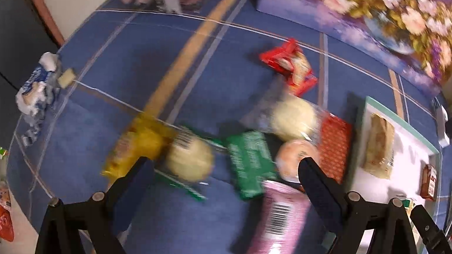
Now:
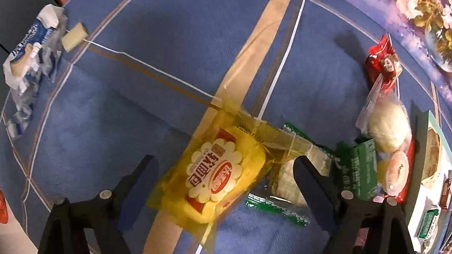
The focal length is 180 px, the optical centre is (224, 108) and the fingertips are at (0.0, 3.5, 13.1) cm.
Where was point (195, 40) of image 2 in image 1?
[134, 76]
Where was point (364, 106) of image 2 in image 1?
[257, 104]
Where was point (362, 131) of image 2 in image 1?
[251, 125]
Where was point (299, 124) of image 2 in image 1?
[197, 125]
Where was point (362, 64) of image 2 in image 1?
[273, 70]
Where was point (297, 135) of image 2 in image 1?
[189, 131]
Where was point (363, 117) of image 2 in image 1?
[255, 113]
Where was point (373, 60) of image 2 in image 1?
[270, 63]
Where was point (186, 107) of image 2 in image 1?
[125, 120]
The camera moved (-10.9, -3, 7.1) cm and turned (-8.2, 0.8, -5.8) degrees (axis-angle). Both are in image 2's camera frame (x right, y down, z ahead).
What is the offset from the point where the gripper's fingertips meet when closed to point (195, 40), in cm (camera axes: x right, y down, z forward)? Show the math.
Match in image 1: (134, 76)
Lens distortion: too large to triangulate
Depth ≈ 18.2 cm
Right of the camera ≈ -3.2 cm
Down from the camera ≈ -7.3 cm
Offset = (right, down, depth) - fingertips = (-3.2, -7.3, 18.2) - (0.0, 3.5, 13.1) = (-3.2, -10.8, 5.1) cm
Between the fingers? no
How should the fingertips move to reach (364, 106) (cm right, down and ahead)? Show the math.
Match in image 1: (257, 104)
Lens distortion: too large to triangulate
Depth ≈ 14.6 cm
Right of the camera ≈ 14.6 cm
Down from the camera ≈ -0.1 cm
Offset = (right, down, depth) - fingertips = (14.6, -0.1, 14.6) - (0.0, 3.5, 13.1) = (14.6, -3.6, 1.5) cm
Between the fingers? no
